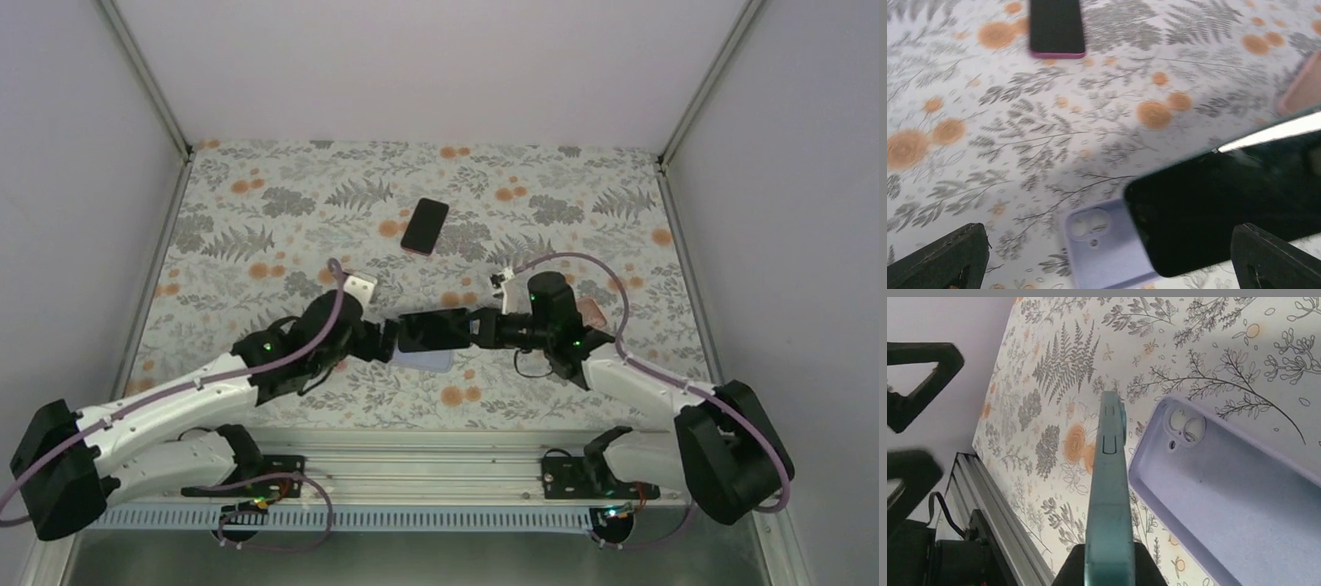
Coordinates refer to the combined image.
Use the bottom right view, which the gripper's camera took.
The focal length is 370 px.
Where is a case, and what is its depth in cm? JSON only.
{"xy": [1247, 518], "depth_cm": 19.8}
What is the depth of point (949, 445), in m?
0.701
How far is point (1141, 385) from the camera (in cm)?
29.9
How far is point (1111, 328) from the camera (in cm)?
35.5
